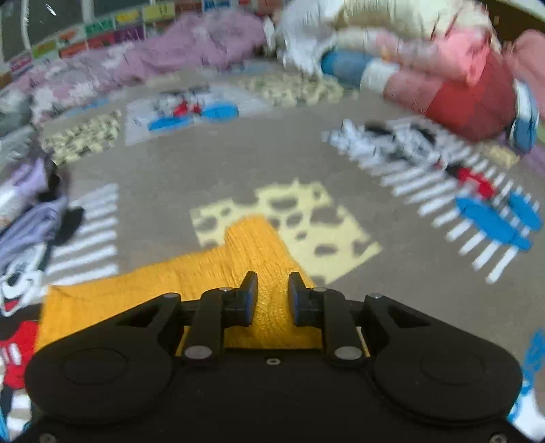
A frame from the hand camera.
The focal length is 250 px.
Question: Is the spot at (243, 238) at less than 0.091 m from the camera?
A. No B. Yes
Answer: A

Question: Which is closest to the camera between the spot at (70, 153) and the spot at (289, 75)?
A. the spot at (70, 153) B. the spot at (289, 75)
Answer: A

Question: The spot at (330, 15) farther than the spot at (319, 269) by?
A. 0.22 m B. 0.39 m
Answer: B

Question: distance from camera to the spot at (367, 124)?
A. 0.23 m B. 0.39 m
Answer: B

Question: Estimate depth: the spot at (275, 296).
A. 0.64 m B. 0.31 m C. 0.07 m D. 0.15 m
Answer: D

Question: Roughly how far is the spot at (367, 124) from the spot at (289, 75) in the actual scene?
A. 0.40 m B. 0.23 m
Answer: A

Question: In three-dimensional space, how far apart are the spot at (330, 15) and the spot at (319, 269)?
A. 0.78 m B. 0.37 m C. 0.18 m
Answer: A

